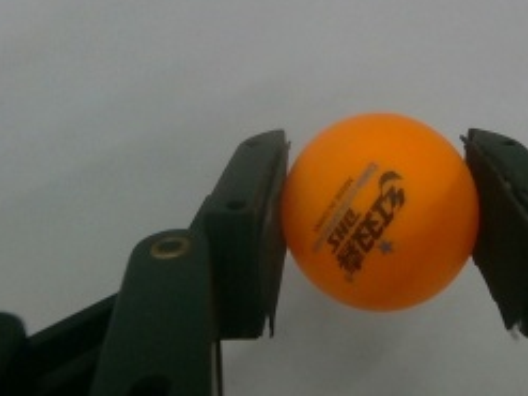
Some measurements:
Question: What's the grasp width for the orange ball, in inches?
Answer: 1.4

